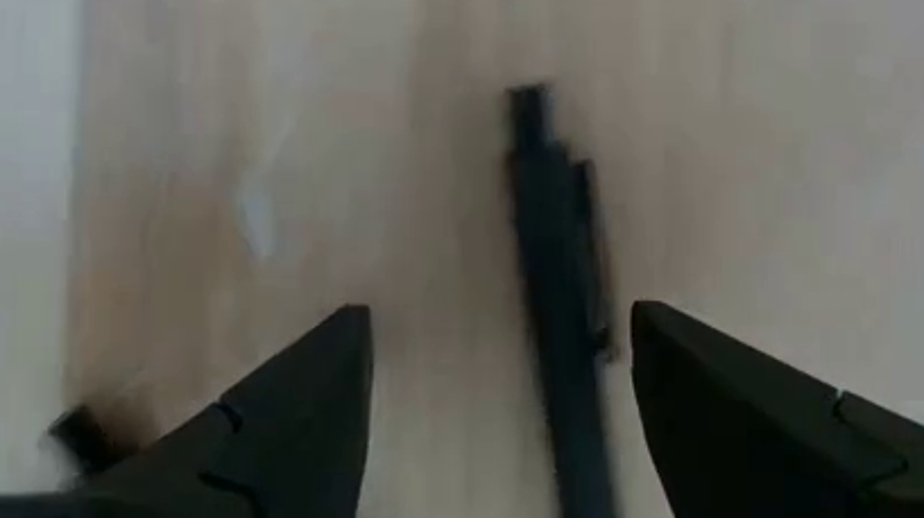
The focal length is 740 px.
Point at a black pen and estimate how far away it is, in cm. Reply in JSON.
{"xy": [558, 329], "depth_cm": 11.9}
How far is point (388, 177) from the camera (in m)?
0.112
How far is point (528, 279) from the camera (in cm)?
11.8
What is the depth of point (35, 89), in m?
0.104
